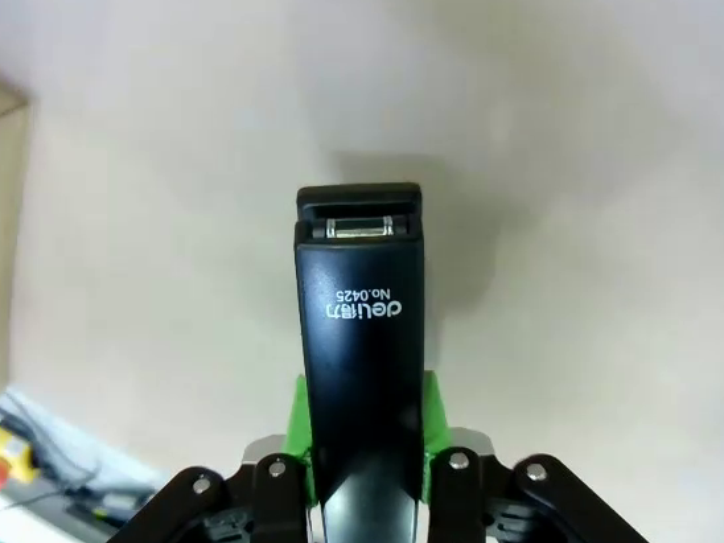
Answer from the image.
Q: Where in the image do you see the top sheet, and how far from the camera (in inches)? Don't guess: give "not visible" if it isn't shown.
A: not visible
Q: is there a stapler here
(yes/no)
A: Yes.
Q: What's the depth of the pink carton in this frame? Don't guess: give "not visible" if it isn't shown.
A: not visible
